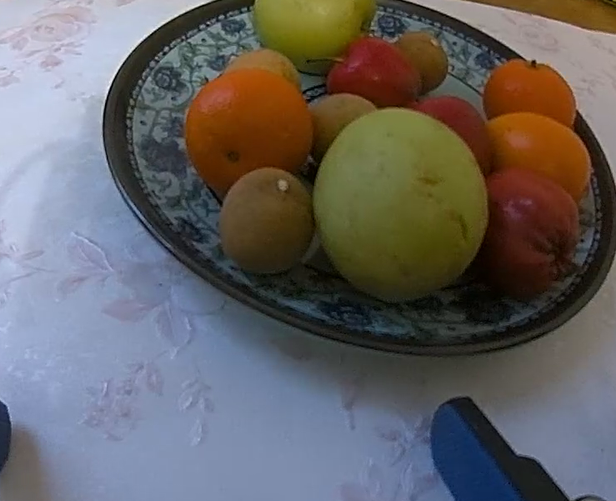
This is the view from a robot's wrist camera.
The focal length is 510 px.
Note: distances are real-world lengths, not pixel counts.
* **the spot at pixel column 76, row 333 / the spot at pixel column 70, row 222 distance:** 1.5 inches.
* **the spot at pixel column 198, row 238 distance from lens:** 5.1 inches.
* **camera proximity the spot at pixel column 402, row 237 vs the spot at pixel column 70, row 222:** The spot at pixel column 402, row 237.
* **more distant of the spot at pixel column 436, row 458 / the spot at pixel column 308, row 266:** The spot at pixel column 308, row 266.
